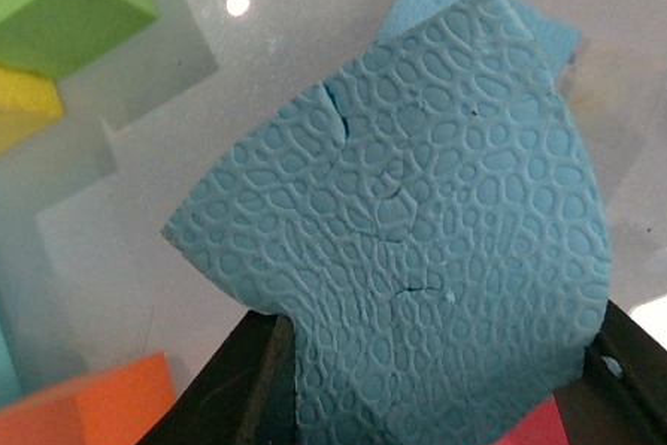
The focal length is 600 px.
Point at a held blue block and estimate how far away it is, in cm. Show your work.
Position in the image: (414, 256)
Endpoints: (319, 83), (518, 419)
Span in pixels = √((518 − 319)² + (419 − 83)²) = 391 px
True span ≈ 5.5 cm
Distance = focal length × true span ÷ span in pixels = 600 × 5.5 ÷ 391 = 8.4 cm
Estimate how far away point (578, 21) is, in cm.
25.2
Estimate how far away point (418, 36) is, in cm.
8.0
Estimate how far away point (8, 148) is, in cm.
29.2
